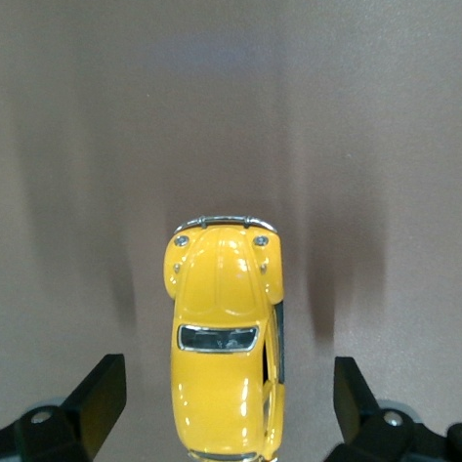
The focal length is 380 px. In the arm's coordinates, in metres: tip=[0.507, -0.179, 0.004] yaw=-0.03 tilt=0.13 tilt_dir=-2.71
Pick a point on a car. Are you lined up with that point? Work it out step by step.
Car: pixel (227, 346)
Where the gripper would land: (233, 366)
Offset right in the picture ≈ 0.002 m
Offset up in the picture ≈ 0.022 m
Picture right, in the arm's axes = (cos(yaw), sin(yaw)) = (cos(-0.03), sin(-0.03)) = (1.000, -0.030)
Picture up, in the arm's axes = (-sin(yaw), cos(yaw)) = (0.030, 1.000)
Move = offset right × picture right + offset up × picture up = 0.002 × (1.000, -0.030) + 0.022 × (0.030, 1.000) = (0.003, 0.022) m
Target = tip + move = (0.507, -0.179) + (0.003, 0.022) = (0.510, -0.157) m
Distance to move = √(0.003² + 0.022²) = 0.022 m
Lined up (within 0.02 m)? 0.022 ≥ 0.02, so no
